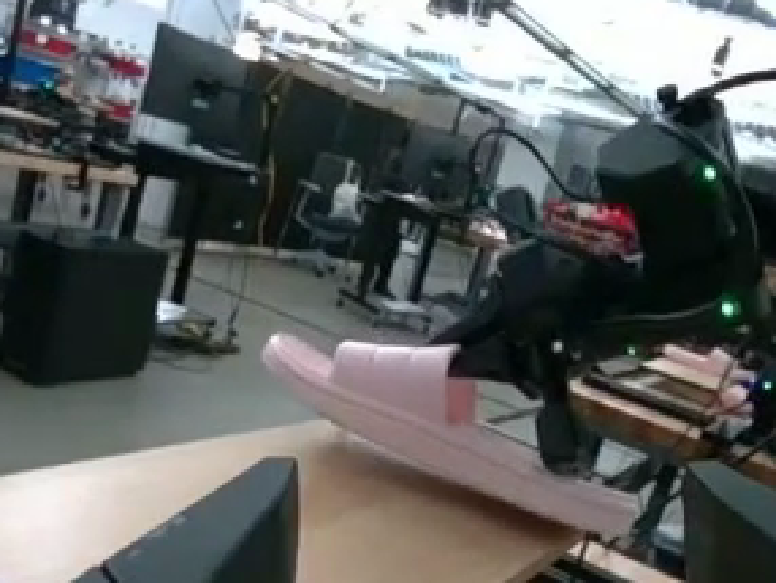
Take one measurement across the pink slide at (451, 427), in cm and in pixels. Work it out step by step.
True size ≈ 5.8 cm
Edge pixels: (428, 472), (473, 386)
Size in the image = √((473 − 428)² + (472 − 386)²) = 97 px
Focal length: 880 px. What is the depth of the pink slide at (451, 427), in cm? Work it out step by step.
Depth = focal length × true size / size in the image = 880 × 5.8 / 97 = 52.6 cm
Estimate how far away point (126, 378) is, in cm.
367.6
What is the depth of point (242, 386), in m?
4.057
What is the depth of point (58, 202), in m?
3.887
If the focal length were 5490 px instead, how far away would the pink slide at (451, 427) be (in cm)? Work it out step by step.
Depth = focal length × true size / size in the image = 5490 × 5.8 / 97 = 328.3 cm
